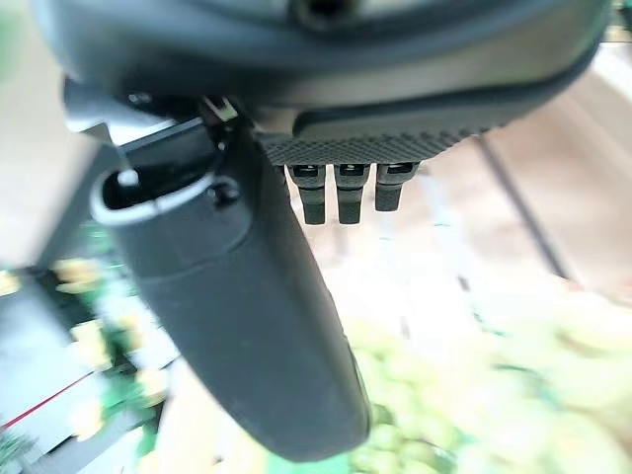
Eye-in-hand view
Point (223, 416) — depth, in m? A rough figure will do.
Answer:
approximately 0.32 m
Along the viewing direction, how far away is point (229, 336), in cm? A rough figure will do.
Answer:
approximately 6 cm
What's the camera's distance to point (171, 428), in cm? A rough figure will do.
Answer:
approximately 29 cm
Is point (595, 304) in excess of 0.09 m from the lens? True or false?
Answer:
true
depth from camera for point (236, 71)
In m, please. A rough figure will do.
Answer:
approximately 0.04 m
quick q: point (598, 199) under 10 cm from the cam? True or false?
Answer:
false
